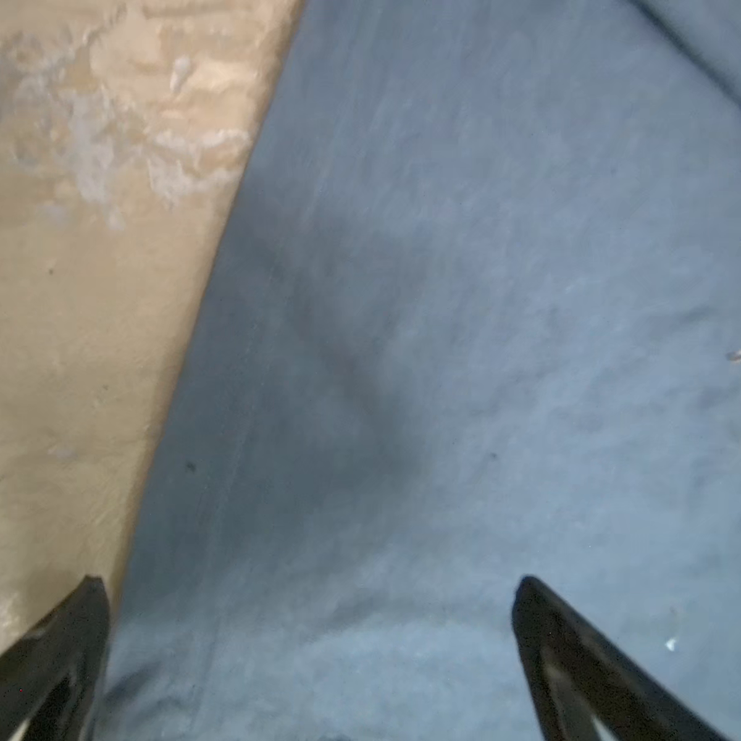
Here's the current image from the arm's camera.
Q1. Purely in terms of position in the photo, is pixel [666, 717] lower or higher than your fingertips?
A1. Pixel [666, 717] is lower in the photo.

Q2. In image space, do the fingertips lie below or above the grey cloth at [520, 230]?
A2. The fingertips appear below the grey cloth at [520, 230] in the shot.

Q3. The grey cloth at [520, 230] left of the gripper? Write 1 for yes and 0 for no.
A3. 0

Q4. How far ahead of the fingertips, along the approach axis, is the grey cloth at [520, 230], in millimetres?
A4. That'd be 74 mm.

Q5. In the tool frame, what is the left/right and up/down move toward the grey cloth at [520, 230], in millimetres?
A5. Move the gripper 68 mm right and 63 mm up.

